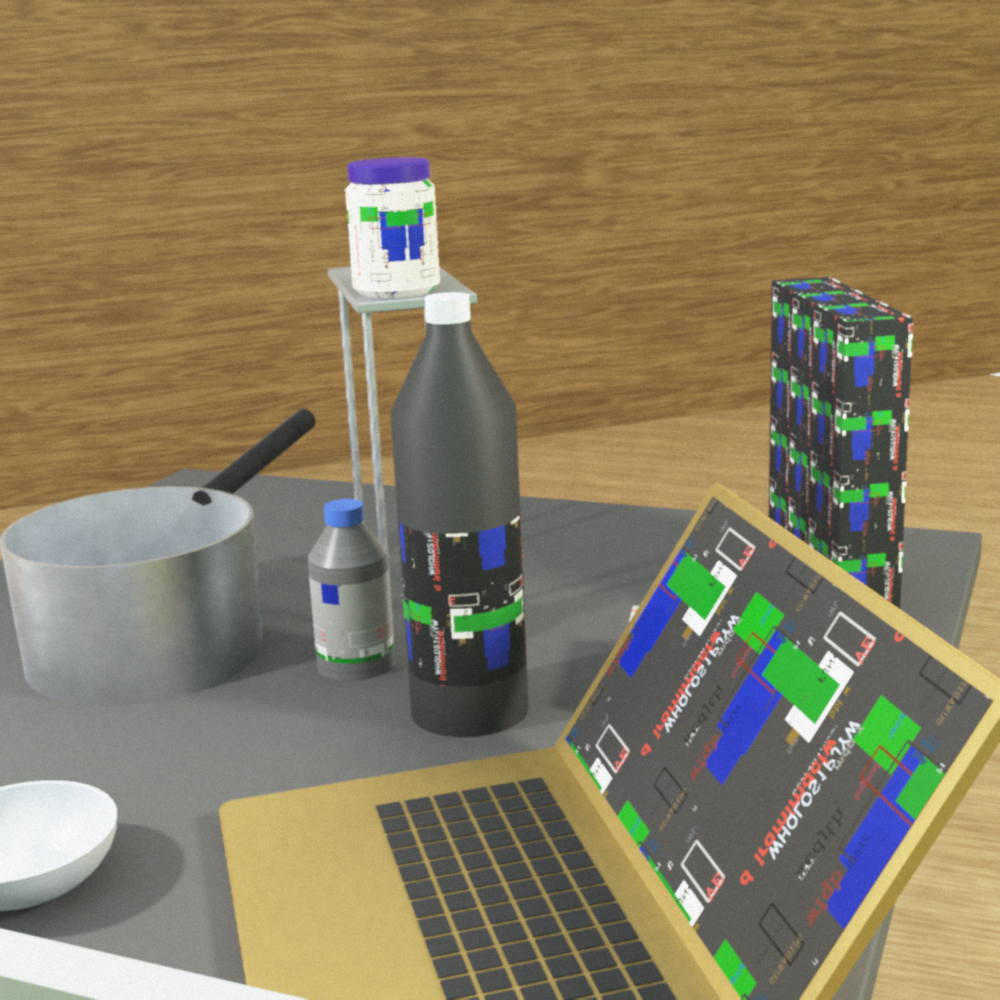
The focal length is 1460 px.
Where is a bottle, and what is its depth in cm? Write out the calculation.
Position in the image: (350, 597)
Edge pixels: (342, 499), (357, 679)
Size in the image = √((357 - 342)² + (679 - 499)²) = 181 px
Physical size ≈ 14.3 cm
Depth = focal length × physical size / size in the image = 1460 × 14.3 / 181 = 115.3 cm
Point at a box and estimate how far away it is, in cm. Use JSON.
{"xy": [840, 426], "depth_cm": 110.0}
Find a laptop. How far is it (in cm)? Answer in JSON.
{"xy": [647, 808], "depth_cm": 86.9}
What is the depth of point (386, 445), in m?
4.498
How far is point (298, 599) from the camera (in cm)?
131.8
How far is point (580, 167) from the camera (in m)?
4.455
